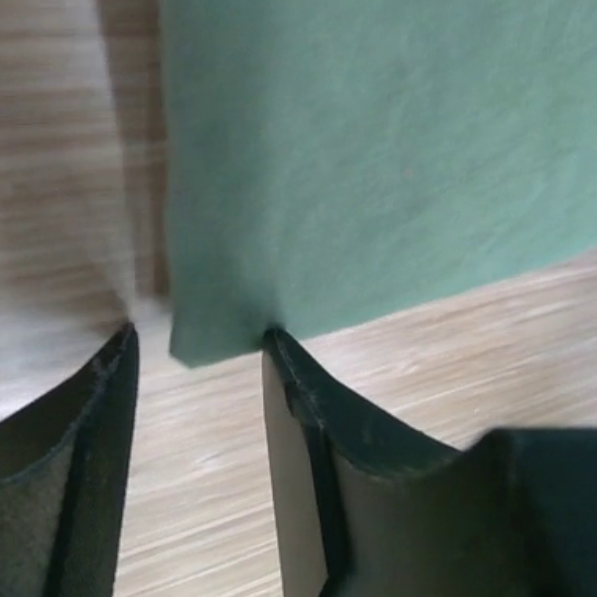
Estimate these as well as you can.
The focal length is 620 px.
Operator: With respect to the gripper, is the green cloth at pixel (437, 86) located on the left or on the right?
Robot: right
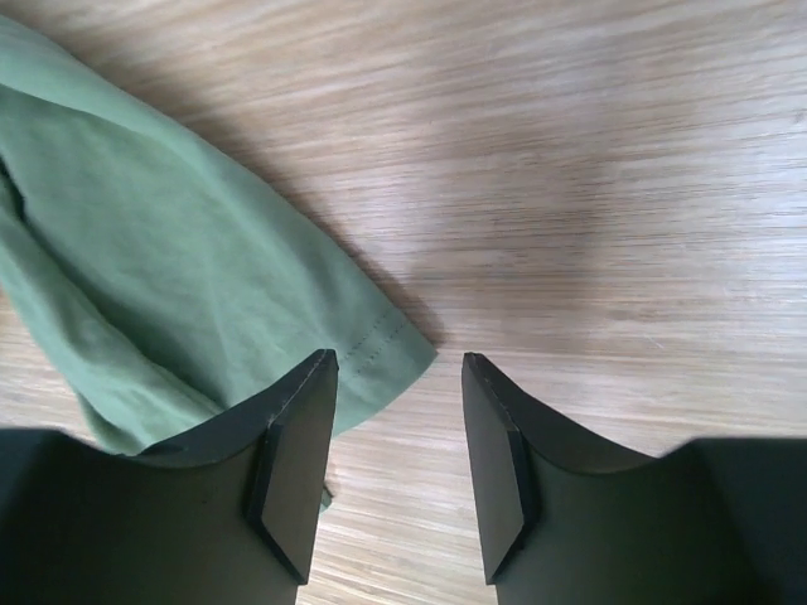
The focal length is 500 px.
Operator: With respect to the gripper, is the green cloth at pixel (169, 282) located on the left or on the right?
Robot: left
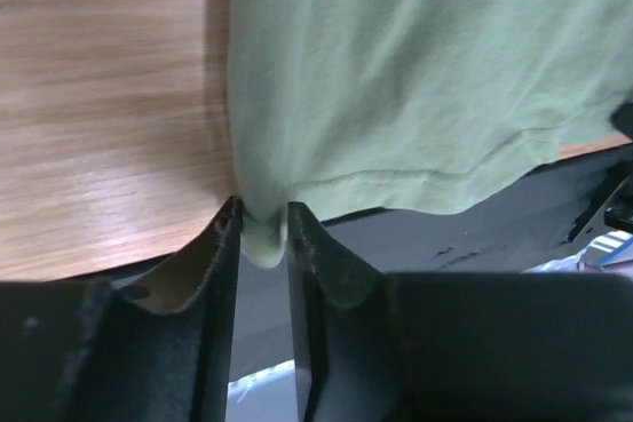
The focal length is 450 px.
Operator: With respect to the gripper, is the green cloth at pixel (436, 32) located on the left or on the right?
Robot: right
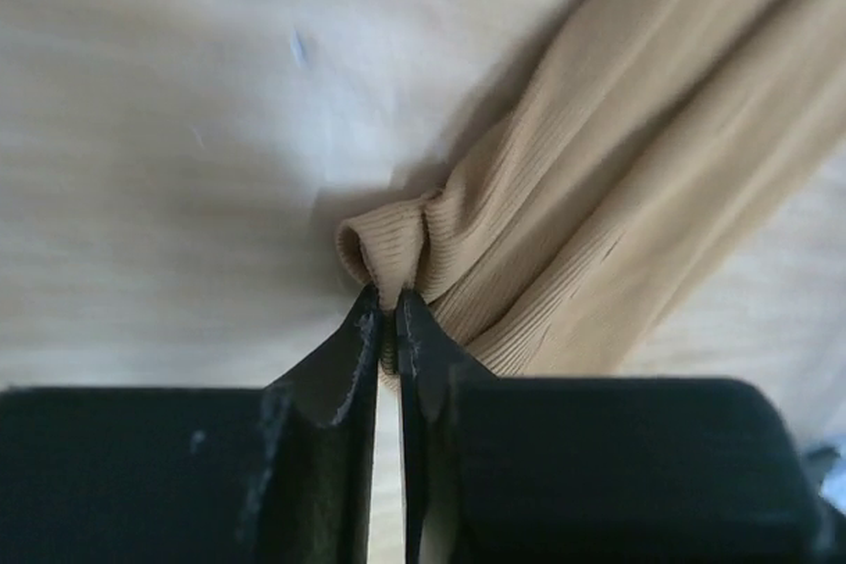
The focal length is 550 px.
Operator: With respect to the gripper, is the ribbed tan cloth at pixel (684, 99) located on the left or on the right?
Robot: right
